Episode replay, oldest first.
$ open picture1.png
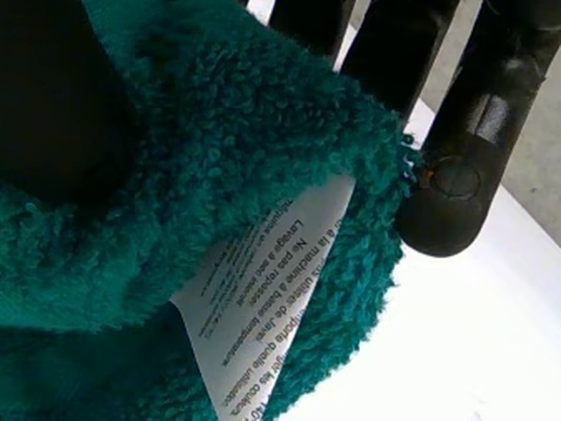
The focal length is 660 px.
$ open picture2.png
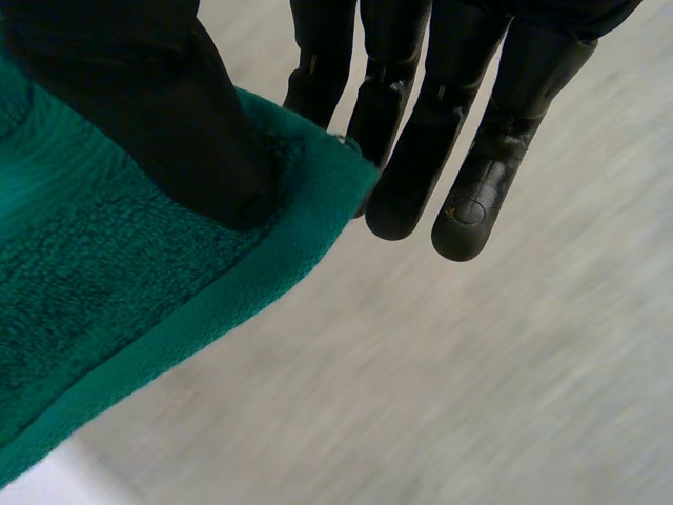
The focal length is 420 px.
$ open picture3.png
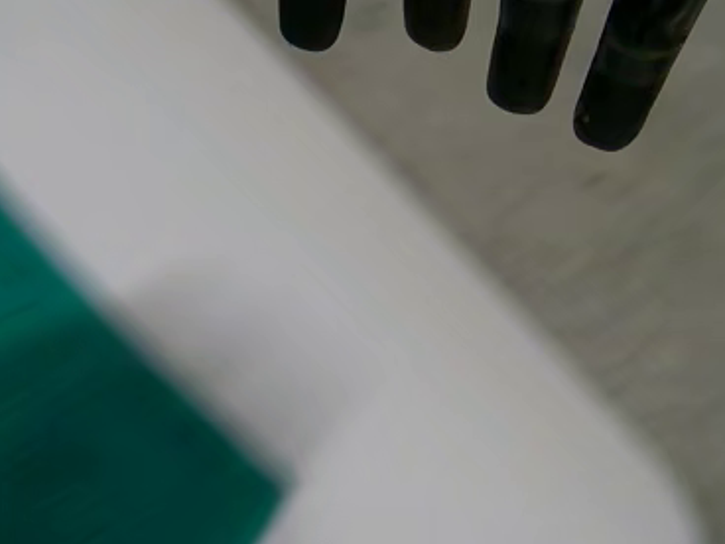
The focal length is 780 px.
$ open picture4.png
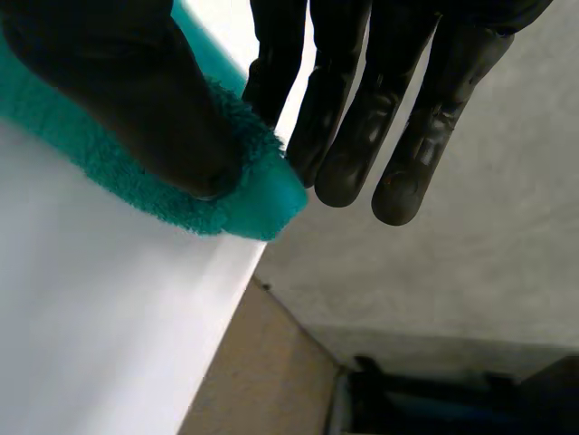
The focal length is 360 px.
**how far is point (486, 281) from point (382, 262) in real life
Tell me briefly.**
I get 10.2 inches.

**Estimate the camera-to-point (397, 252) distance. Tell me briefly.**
Roughly 36.7 inches.

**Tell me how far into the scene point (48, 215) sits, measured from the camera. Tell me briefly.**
6.1 inches from the camera.

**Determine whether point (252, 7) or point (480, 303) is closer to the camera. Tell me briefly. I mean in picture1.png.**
Point (480, 303), I think.

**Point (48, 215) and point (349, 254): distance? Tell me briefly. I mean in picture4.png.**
About 35.6 inches apart.

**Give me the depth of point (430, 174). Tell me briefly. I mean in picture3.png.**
That's 23.4 inches.

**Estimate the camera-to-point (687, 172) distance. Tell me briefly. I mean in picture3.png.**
Depth: 21.5 inches.

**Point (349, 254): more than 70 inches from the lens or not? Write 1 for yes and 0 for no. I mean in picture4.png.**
0

